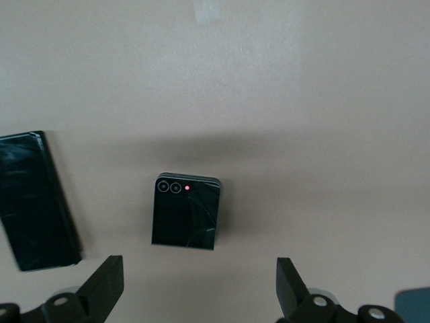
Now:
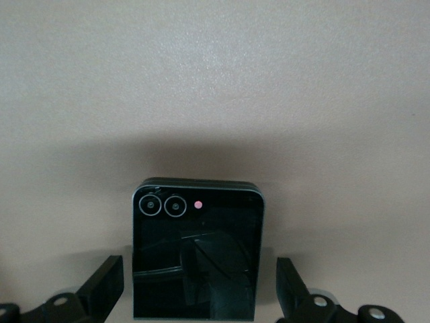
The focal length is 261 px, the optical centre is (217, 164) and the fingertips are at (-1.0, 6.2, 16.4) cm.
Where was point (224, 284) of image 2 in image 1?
[198, 229]
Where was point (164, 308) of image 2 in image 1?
[167, 239]
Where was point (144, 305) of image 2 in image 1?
[157, 237]
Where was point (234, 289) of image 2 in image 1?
[204, 232]
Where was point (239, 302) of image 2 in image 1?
[206, 239]
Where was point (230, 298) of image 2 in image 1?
[200, 237]
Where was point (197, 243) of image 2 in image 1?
[185, 206]
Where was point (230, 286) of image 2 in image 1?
[202, 230]
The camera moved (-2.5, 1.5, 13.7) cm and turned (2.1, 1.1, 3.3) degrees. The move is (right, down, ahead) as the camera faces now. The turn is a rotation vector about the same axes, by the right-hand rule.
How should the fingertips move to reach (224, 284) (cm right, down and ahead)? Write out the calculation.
In image 1: (198, 229)
Lens distortion: small
With the camera's turn undone = (198, 229) rotated by (-2.1, -1.1, -3.3) degrees = (197, 241)
Parallax in y = 241 - 284 = -43 px
Pixels from centre = 241 - 164 = 77 px
Depth = (focal length × move down - pixels from centre × move ahead) / parallax = (261 × 1.5 - 77 × 13.7) / (-43) = (391.5 - 1054.9) / (-43) = -663.4 / (-43) = 15.4 cm
Right of the camera = (x - centre x) × depth / focal length = (224 - 217) × 15.4 / 261 = 0.4 cm
Down from the camera = (y - centre y) × depth / focal length = (284 - 164) × 15.4 / 261 = 7.1 cm
Offset = (right, down, depth) - fingertips = (0.4, 7.1, 15.4) - (-1.0, 6.2, 16.4) = (1.4, 0.9, -1.0) cm
Would the fingertips close on that exact spot? yes
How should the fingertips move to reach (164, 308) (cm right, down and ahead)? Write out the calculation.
In image 1: (167, 239)
Lens distortion: small
With the camera's turn undone = (167, 239) rotated by (-2.1, -1.1, -3.3) degrees = (166, 253)
Parallax in y = 253 - 308 = -55 px
Pixels from centre = 253 - 164 = 89 px
Depth = (focal length × move down - pixels from centre × move ahead) / parallax = (261 × 1.5 - 89 × 13.7) / (-55) = (391.5 - 1219.3) / (-55) = -827.8 / (-55) = 15.1 cm
Right of the camera = (x - centre x) × depth / focal length = (164 - 217) × 15.1 / 261 = -3.1 cm
Down from the camera = (y - centre y) × depth / focal length = (308 - 164) × 15.1 / 261 = 8.3 cm
Offset = (right, down, depth) - fingertips = (-3.1, 8.3, 15.1) - (-1.0, 6.2, 16.4) = (-2.1, 2.1, -1.3) cm
Would the fingertips close on that exact spot? no
